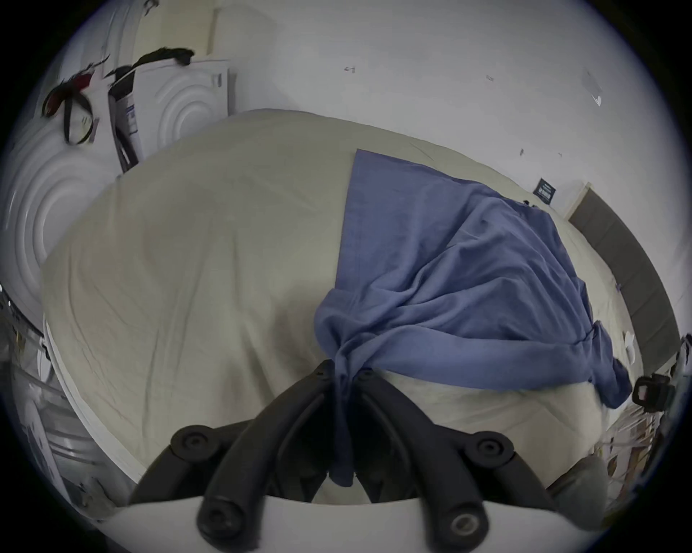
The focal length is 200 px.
The spot at pixel (292,172) sits 29.5 centimetres from the camera.
Seen from the camera, the spot at pixel (221,259) lies at a depth of 17.3 centimetres.
Of the spot at pixel (381,394) and the spot at pixel (293,157), the camera is farther from the spot at pixel (293,157).
The camera sees the spot at pixel (421,108) at a depth of 70.3 centimetres.
Along the camera's viewing axis, the spot at pixel (427,280) is 18.5 centimetres out.
